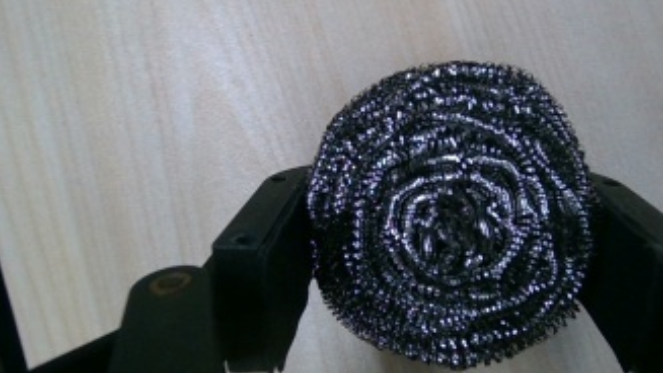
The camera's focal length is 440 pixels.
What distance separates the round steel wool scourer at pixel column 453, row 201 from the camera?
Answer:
Approximately 65 millimeters.
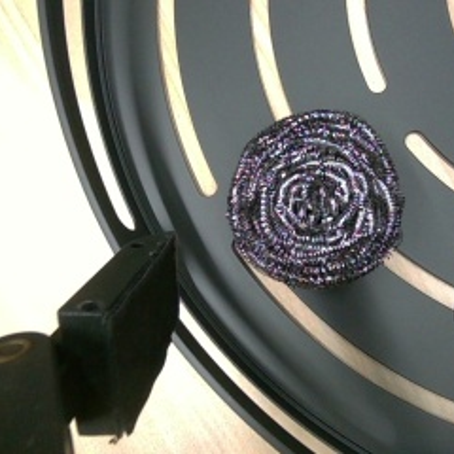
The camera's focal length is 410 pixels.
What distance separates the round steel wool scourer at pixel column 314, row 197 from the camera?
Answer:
Approximately 128 millimeters.
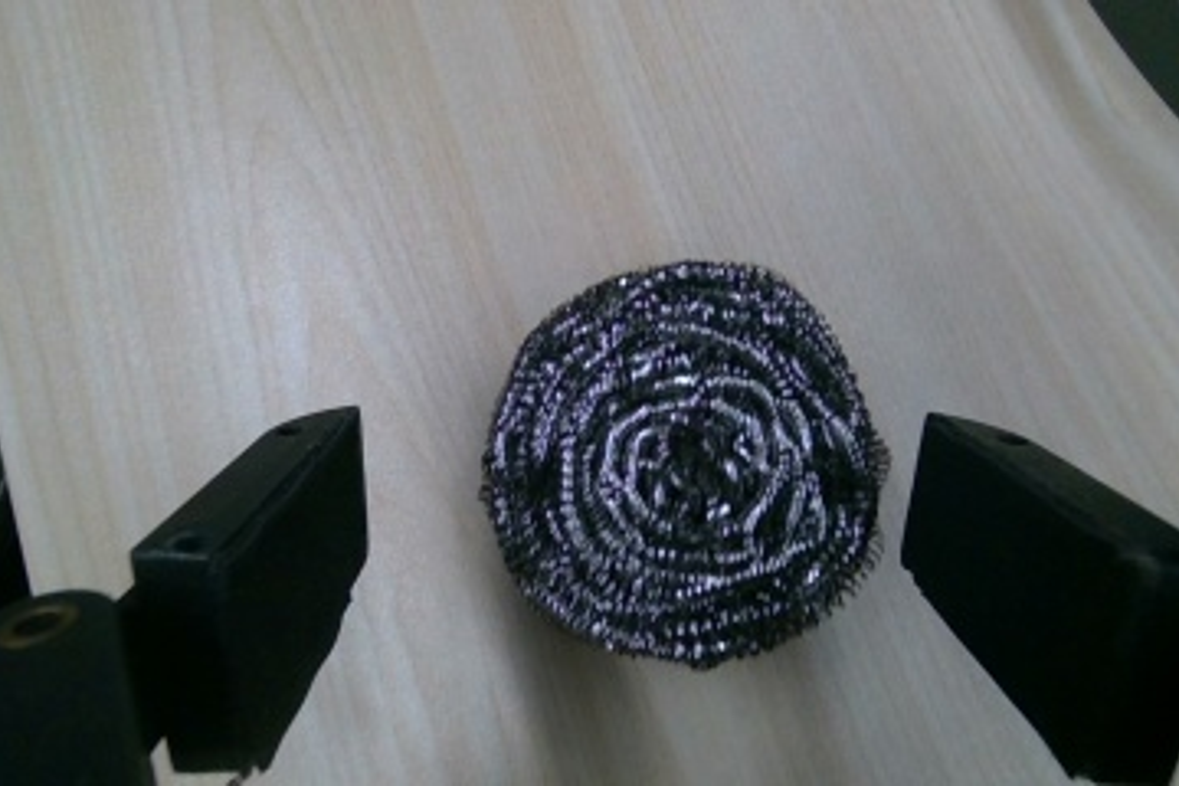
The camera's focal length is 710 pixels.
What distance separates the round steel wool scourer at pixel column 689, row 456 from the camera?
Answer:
Approximately 96 millimeters.
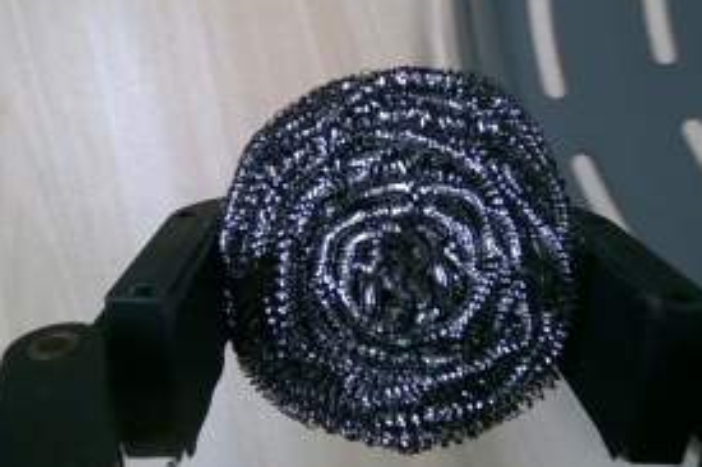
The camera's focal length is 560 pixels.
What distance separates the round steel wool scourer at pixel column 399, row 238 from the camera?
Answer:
Approximately 65 millimeters.
